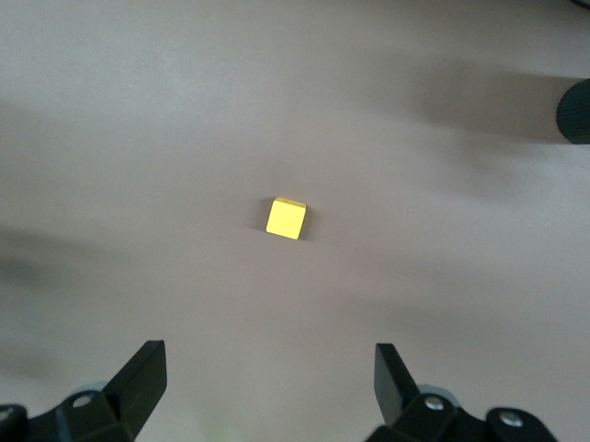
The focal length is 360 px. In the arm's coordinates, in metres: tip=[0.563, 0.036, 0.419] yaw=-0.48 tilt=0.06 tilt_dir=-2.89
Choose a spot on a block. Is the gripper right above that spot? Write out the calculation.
Block: at (287, 218)
Going straight down, the gripper lands at: (299, 223)
Offset right in the image ≈ -0.018 m
Offset up in the image ≈ 0.007 m
Image right, in the arm's axes = (cos(yaw), sin(yaw)) = (cos(-0.48), sin(-0.48)) = (0.887, -0.462)
Image up, in the arm's axes = (-sin(yaw), cos(yaw)) = (0.462, 0.887)
Move = offset right · image right + offset up · image up = -0.018 · (0.887, -0.462) + 0.007 · (0.462, 0.887) = (-0.013, 0.015) m
Target = tip + move = (0.563, 0.036) + (-0.013, 0.015) = (0.550, 0.051) m
Distance to move = √((-0.013)² + 0.015²) = 0.01985 m
Lined up (within 0.02 m)? 0.01985 < 0.02, so yes
